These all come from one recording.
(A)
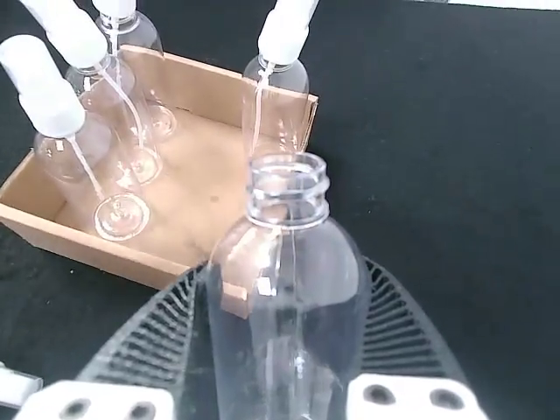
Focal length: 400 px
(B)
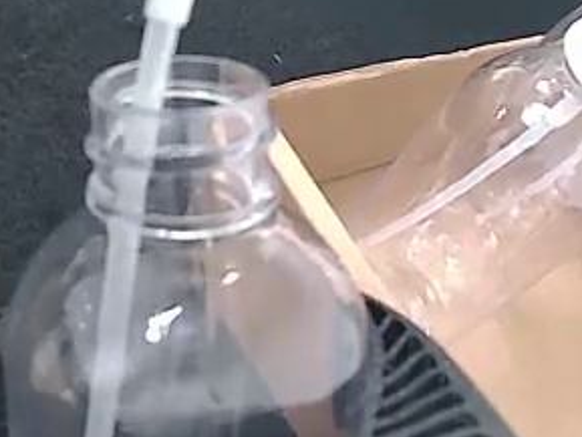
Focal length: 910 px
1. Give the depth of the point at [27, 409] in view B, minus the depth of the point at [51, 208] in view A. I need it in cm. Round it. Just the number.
-15
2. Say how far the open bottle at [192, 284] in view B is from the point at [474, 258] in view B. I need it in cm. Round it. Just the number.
12
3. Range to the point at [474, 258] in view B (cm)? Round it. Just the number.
21
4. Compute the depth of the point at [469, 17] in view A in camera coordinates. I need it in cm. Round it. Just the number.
37
